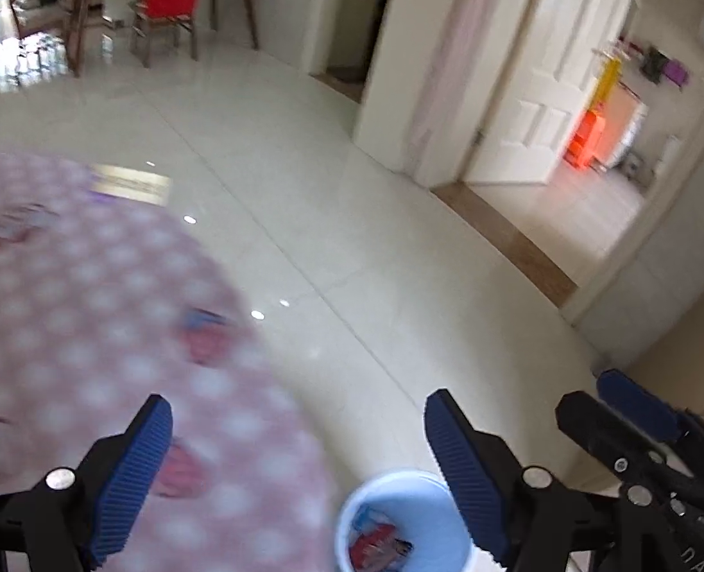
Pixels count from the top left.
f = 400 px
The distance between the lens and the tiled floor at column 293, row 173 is 1.51 m.
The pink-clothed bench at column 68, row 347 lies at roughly 0.14 m from the camera.
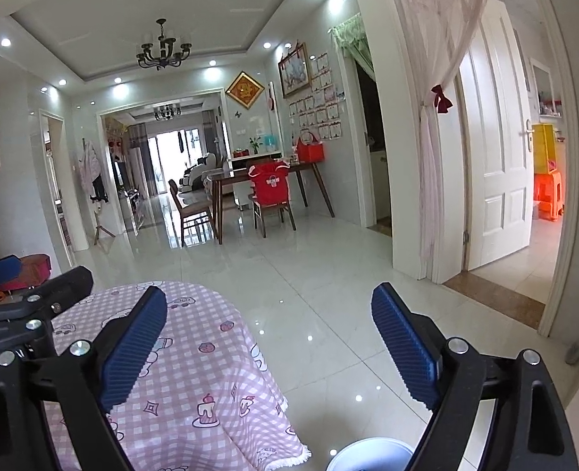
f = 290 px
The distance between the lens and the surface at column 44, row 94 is 2.42 m.
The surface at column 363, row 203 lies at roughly 2.94 m from the camera.
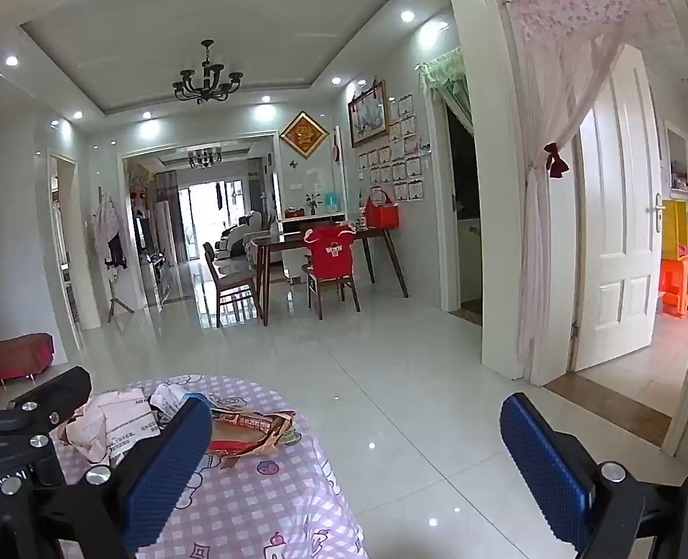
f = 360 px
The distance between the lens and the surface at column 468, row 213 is 2.91 m.
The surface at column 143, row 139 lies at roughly 3.87 m from the camera.
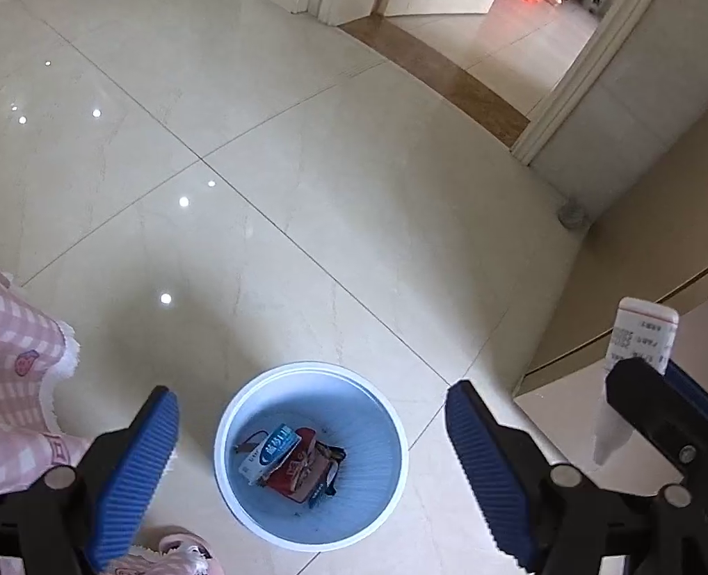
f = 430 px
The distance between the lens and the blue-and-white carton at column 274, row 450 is 0.64 m.
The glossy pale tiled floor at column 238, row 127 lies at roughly 1.01 m from the camera.
